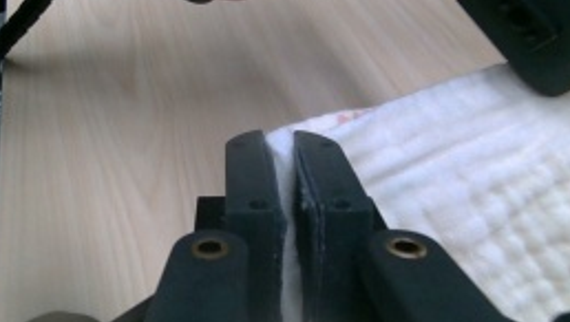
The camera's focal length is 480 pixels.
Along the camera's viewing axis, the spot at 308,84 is 9.3 inches out.
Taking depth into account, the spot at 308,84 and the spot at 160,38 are 3.7 inches apart.
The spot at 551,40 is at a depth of 4.9 inches.
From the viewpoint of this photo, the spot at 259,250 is 3.1 inches away.
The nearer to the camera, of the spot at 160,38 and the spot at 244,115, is the spot at 244,115.
